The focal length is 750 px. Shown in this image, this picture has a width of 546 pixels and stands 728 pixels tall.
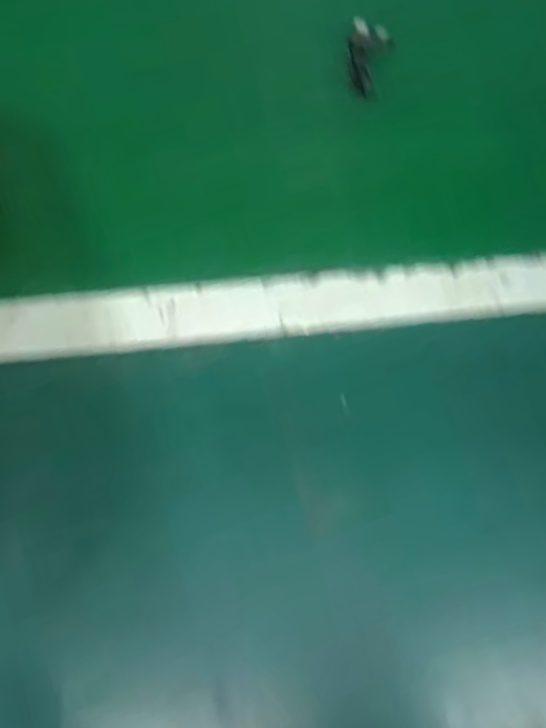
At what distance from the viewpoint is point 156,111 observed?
1.945ft

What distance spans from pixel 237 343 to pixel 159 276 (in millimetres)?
119

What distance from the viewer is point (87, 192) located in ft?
1.939

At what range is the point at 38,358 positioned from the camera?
20.51 inches

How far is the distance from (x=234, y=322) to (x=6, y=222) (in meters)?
0.192

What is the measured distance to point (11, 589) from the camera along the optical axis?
0.506m

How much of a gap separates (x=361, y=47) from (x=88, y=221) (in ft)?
0.871

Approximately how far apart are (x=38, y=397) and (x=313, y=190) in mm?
248

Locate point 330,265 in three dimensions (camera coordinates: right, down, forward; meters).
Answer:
(0.046, -0.080, 0.592)

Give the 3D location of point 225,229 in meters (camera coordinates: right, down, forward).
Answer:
(-0.037, -0.110, 0.600)

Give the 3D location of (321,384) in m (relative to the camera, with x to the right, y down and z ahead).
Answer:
(0.033, 0.009, 0.509)

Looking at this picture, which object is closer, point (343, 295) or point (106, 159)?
point (343, 295)

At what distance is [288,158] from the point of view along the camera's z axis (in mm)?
589

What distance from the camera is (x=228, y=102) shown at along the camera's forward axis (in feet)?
1.926

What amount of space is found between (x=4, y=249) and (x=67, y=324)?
92 millimetres

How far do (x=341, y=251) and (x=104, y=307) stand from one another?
0.182 meters

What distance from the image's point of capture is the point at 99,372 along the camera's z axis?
52.0 centimetres

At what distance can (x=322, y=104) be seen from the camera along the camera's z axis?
0.595 m

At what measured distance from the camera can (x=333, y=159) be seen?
590 millimetres

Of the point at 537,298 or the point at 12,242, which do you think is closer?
the point at 537,298

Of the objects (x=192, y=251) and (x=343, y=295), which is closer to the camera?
(x=343, y=295)
